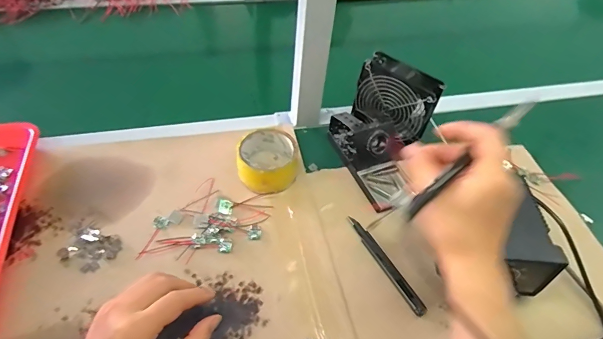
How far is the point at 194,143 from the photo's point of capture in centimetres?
60.7

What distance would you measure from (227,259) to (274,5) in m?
0.73

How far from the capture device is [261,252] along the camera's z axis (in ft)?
1.65

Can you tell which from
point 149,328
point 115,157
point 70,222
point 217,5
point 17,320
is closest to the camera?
point 149,328

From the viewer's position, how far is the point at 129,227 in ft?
1.67

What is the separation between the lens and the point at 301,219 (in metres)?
0.55

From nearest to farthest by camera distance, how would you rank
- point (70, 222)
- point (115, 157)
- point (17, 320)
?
1. point (17, 320)
2. point (70, 222)
3. point (115, 157)

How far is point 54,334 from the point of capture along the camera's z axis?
0.42 metres

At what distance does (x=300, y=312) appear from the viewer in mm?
453

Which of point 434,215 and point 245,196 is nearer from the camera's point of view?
point 434,215

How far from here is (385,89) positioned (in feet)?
1.97

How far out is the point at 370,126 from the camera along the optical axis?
564 millimetres

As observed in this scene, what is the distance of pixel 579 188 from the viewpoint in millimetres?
668

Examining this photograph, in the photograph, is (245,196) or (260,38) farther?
(260,38)

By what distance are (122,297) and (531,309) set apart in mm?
476

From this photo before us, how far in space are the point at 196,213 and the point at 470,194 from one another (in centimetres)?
34.7

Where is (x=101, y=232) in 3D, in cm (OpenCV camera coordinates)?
(-25.6, 8.0, 49.9)

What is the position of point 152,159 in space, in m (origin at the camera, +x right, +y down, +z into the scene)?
(-0.221, -0.015, 0.581)

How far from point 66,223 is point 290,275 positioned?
293 mm

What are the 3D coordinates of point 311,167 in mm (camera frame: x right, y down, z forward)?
(15, -3, 603)

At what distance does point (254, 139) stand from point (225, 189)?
0.09 meters

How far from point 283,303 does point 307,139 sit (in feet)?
0.98
